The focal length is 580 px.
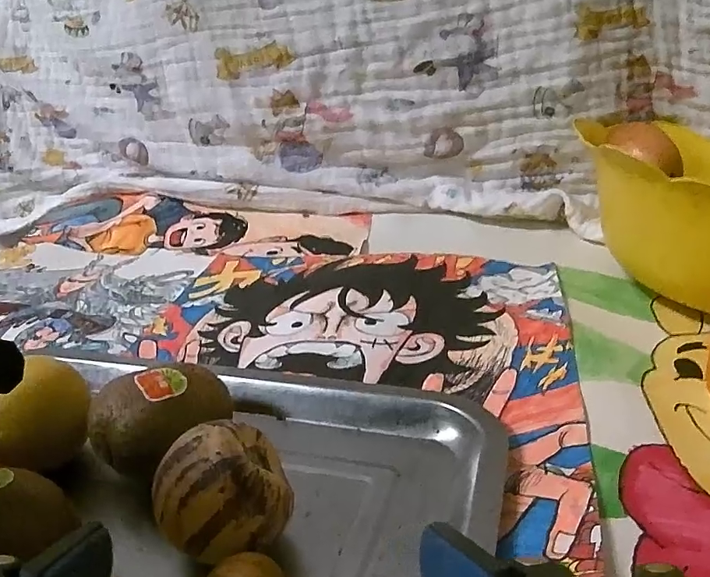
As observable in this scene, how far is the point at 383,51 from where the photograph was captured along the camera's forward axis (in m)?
0.476

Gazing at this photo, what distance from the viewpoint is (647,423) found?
0.251m

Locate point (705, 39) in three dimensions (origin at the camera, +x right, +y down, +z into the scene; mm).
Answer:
(305, -225, 401)

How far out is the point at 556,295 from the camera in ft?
1.193

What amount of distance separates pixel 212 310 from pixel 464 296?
0.557 ft

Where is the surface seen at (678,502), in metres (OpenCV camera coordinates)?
(0.139, 0.081, 0.206)

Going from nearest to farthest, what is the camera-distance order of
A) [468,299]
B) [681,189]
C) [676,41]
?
[681,189]
[468,299]
[676,41]

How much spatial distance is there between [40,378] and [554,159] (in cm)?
43.8

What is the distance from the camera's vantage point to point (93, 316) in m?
0.389

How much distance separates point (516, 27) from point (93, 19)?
1.325 feet

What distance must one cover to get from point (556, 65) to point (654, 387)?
11.32 inches

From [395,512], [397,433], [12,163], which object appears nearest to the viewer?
[395,512]

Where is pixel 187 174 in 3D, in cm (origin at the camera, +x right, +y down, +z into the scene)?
(-16.4, -11.9, 56.4)

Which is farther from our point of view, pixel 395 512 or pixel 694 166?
pixel 694 166

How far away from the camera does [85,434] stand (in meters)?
0.238

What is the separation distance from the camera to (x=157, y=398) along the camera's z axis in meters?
0.222

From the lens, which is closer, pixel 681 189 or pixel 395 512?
pixel 395 512

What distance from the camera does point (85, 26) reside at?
20.44 inches

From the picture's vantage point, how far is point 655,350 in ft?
1.040

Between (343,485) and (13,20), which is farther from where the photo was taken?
(13,20)

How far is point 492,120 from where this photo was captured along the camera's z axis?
1.592 ft

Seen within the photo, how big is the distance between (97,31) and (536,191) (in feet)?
1.487

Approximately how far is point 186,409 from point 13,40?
0.580 meters
